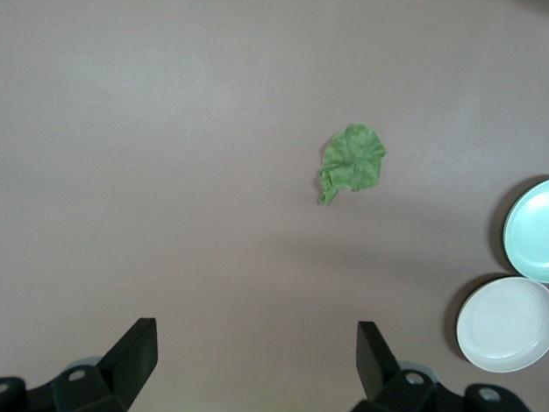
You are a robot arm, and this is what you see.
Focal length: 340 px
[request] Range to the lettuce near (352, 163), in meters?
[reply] 0.594 m
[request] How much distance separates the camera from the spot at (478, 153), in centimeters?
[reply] 60.2 cm
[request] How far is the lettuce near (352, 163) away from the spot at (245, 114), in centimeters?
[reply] 20.5 cm
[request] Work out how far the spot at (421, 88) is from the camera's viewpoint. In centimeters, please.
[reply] 58.1 cm
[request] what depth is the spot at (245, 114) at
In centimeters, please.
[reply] 58.5 cm
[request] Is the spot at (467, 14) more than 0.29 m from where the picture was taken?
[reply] yes
